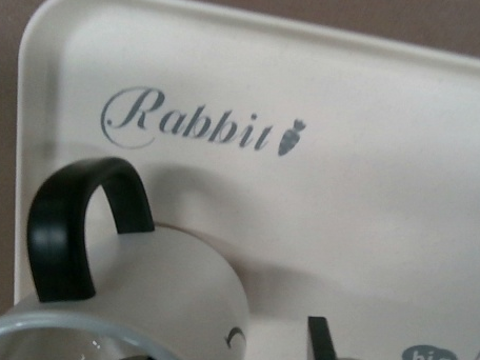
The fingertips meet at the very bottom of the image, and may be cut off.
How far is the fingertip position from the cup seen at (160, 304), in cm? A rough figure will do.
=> 6 cm in a straight line.
